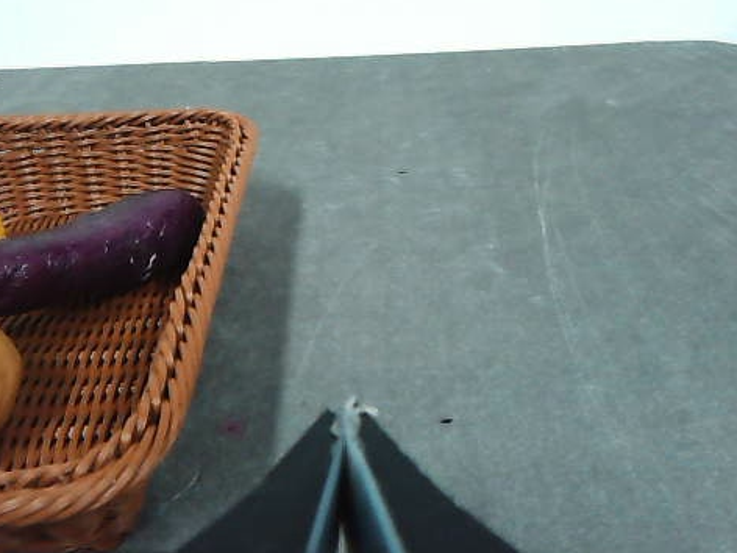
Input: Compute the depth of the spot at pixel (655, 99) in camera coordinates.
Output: 23.6 in
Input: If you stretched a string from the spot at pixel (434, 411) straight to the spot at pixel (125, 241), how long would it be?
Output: 6.3 in
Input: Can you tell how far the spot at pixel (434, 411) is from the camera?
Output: 11.6 in
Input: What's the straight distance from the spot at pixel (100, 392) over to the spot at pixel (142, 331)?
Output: 1.6 in
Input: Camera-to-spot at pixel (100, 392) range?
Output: 11.5 in
